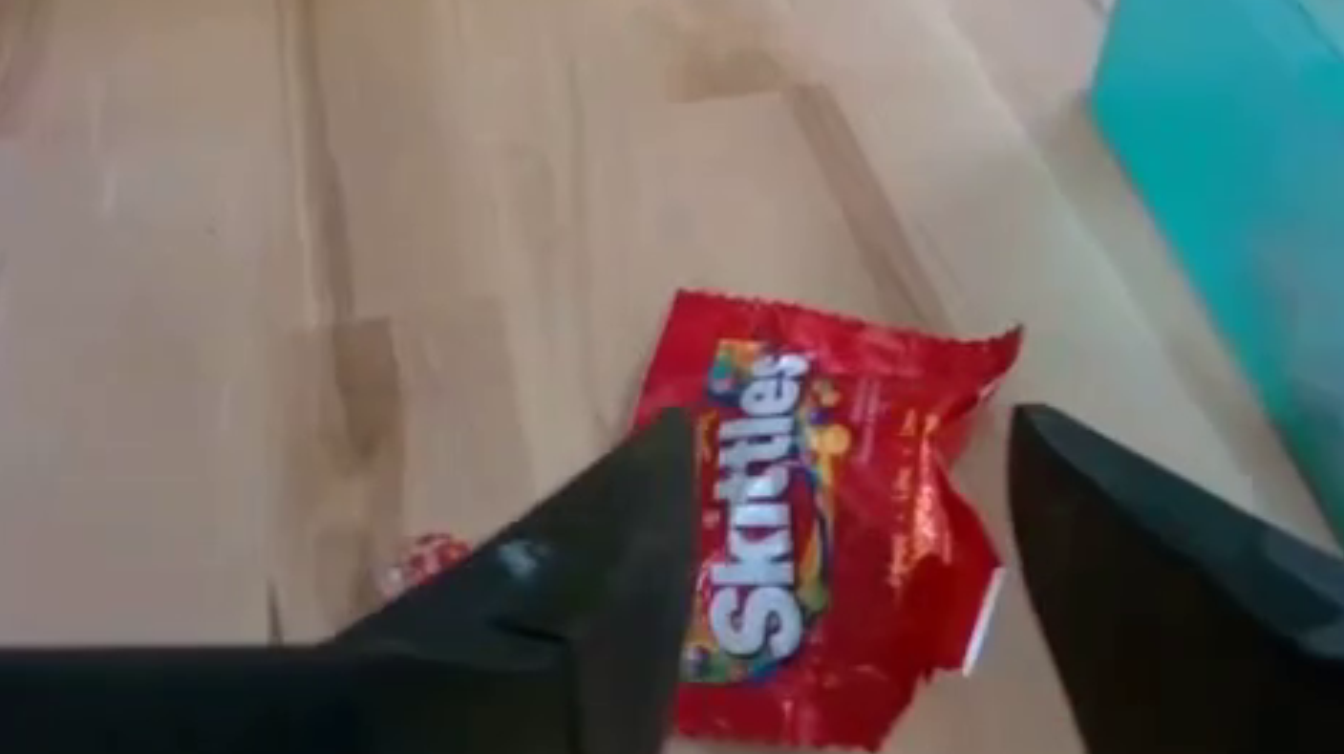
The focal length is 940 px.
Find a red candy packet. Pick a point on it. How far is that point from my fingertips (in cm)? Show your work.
Where the fingertips would meet: at (881, 460), depth ~ 10.9 cm
Red candy packet: at (846, 557), depth ~ 15.1 cm
Forward = object depth - fingertip depth = 15.1 - 10.9 = 4.2 cm
Right of the fingertips ~ -0.2 cm
Down from the fingertips ~ 2.3 cm
Total distance = sqrt(forward**2 + right**2 + down**2) = sqrt(4.2**2 + (-0.2)**2 + 2.3**2) = 4.8 cm
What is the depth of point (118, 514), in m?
0.152
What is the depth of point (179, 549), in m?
0.150
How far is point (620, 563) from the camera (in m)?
0.069
